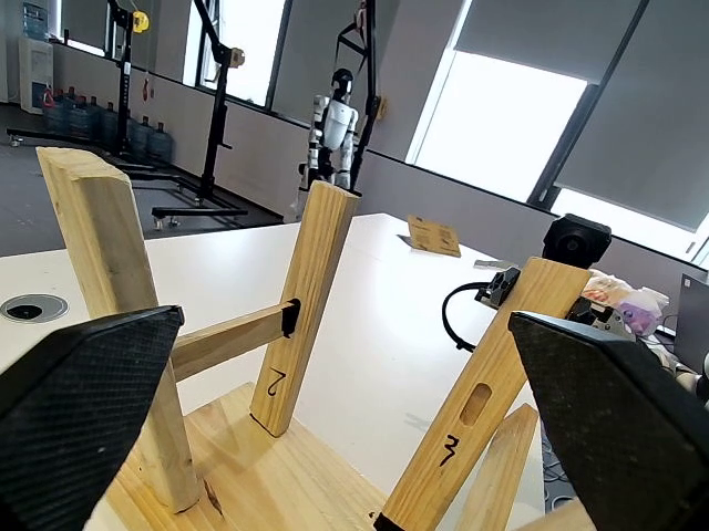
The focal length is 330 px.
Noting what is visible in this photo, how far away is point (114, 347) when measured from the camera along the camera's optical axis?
0.070 meters

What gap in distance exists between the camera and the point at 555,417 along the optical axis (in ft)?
0.250

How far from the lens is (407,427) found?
1.263 feet

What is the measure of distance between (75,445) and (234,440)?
23.8 centimetres

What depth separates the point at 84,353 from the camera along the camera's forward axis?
2.47 inches

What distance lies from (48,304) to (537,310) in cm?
48.4

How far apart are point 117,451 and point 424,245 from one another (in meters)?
1.079

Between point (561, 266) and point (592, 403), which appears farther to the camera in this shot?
point (561, 266)

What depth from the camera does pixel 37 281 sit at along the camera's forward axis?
402 millimetres

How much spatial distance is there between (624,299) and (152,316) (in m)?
1.221

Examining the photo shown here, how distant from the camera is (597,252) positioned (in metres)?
0.238

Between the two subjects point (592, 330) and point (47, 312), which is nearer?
point (592, 330)

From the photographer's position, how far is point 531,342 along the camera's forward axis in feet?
0.279

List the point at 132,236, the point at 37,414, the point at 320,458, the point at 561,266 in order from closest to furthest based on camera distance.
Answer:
the point at 37,414
the point at 132,236
the point at 561,266
the point at 320,458

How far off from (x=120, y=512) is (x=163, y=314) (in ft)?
0.633

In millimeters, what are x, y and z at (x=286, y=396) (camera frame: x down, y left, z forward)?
(88, 56, 276)

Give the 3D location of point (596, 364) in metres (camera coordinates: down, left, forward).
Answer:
(0.015, -0.047, 0.066)

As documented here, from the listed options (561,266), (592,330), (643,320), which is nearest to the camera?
(592,330)

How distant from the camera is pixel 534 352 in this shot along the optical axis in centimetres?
8.4

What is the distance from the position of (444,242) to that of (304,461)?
3.263 feet

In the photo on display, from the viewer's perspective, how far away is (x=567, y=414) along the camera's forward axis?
0.237 ft

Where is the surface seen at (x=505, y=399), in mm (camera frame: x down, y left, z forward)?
(67, -92, 205)

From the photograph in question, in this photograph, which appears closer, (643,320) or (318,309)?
(318,309)
